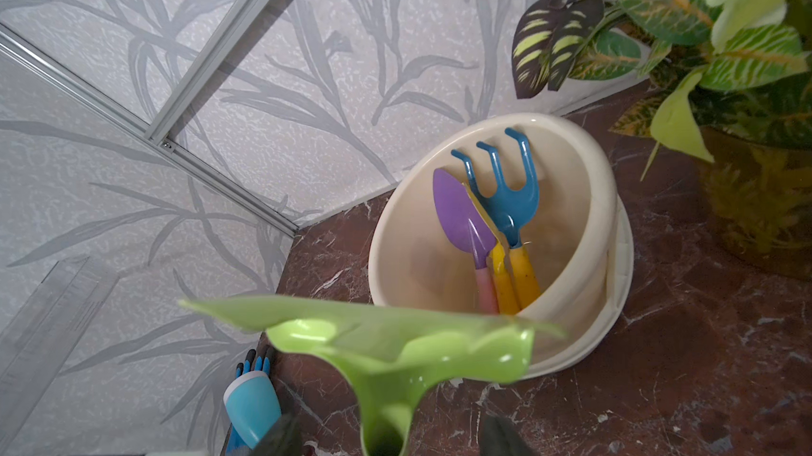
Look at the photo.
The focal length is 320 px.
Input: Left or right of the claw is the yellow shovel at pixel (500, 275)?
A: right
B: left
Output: A: right
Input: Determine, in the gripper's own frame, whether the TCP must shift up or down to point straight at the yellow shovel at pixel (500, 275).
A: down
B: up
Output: A: down
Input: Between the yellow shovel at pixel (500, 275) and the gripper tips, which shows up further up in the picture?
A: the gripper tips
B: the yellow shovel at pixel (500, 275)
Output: B: the yellow shovel at pixel (500, 275)
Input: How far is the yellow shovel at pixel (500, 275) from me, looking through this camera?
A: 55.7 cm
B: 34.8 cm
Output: B: 34.8 cm
